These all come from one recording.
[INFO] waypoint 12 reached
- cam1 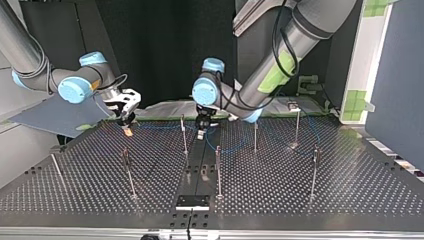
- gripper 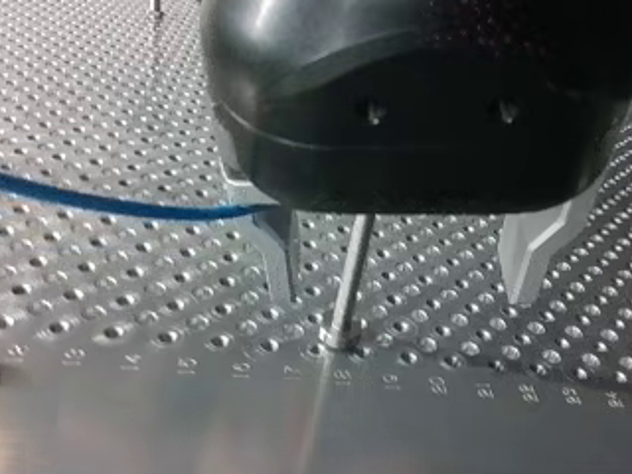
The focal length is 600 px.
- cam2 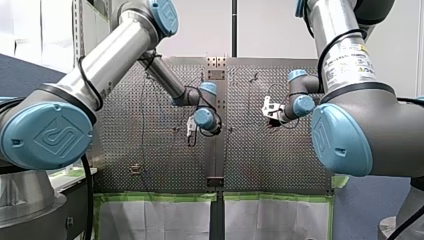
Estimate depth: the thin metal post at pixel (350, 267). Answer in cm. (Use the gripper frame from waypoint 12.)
23.6
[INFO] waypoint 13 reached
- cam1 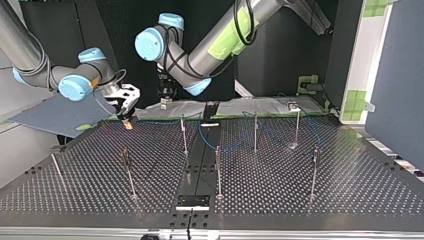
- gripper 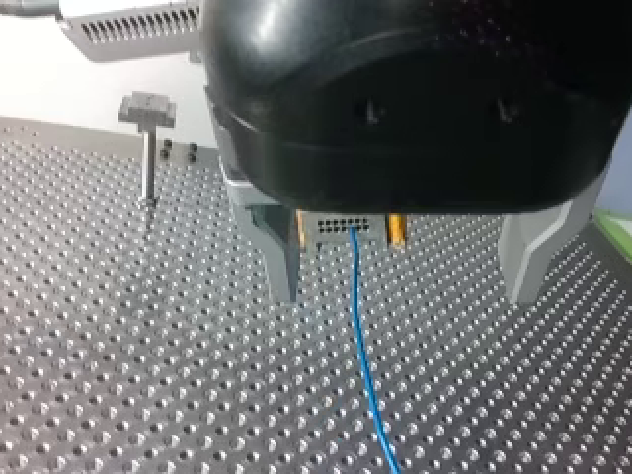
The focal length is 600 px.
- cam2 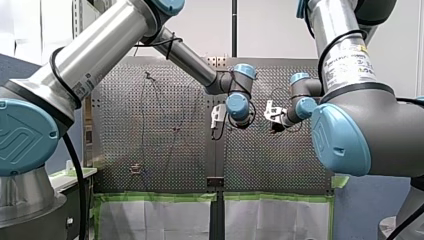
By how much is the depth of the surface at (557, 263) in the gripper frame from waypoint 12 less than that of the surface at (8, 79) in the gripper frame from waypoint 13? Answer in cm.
37.3
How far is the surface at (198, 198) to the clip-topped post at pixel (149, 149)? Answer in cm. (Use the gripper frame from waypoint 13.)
8.5
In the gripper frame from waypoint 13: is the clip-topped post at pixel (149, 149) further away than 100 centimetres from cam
No.
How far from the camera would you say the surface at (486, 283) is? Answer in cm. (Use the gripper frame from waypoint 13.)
60.3
